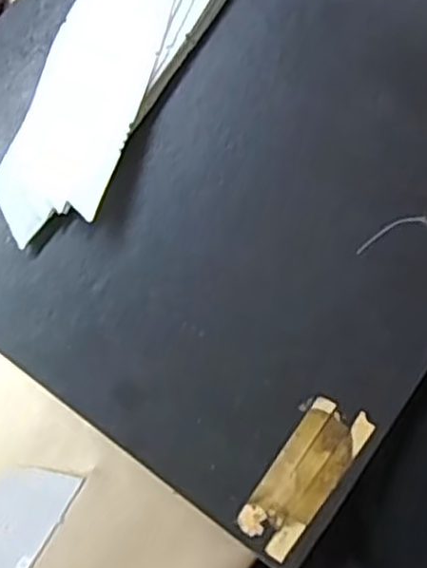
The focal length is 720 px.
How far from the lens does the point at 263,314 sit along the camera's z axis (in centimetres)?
39.2

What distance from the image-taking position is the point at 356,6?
0.40 meters

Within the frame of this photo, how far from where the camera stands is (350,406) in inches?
15.33

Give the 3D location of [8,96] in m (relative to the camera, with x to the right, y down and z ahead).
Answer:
(-0.115, -0.105, 0.390)

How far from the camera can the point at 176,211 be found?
38.7 cm

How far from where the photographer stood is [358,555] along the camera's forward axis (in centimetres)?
48.5

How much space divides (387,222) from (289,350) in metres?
0.09

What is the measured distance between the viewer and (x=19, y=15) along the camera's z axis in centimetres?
39.3

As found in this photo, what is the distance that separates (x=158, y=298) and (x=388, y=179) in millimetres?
143

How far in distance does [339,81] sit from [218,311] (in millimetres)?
148

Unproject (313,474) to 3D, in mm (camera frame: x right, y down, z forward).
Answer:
(50, 94, 386)

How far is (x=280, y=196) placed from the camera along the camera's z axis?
1.291 feet

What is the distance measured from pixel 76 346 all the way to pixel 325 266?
0.14 metres

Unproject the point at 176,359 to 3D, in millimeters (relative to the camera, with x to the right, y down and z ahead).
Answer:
(-20, 38, 387)

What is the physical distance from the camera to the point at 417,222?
1.294 ft

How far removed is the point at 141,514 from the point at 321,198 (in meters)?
0.19

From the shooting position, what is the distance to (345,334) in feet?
1.29

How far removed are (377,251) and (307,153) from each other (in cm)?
6.5
